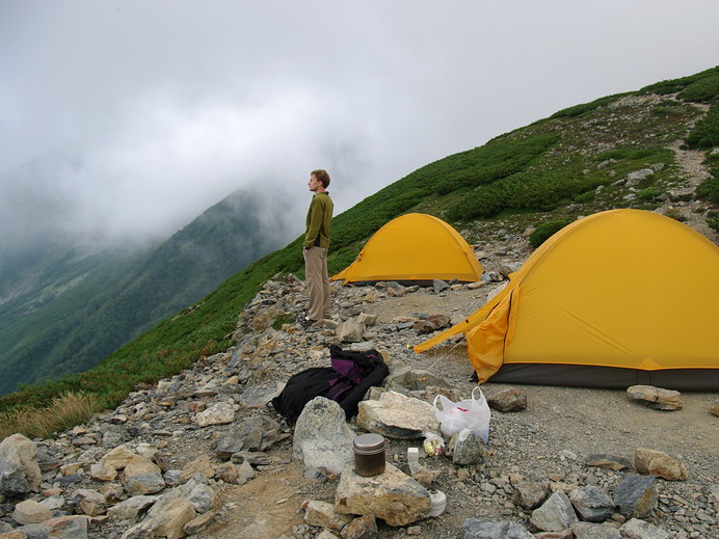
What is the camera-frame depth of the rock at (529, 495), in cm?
405.9
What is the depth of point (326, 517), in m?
3.755
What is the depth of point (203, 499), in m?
4.006
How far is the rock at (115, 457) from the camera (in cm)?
485.2
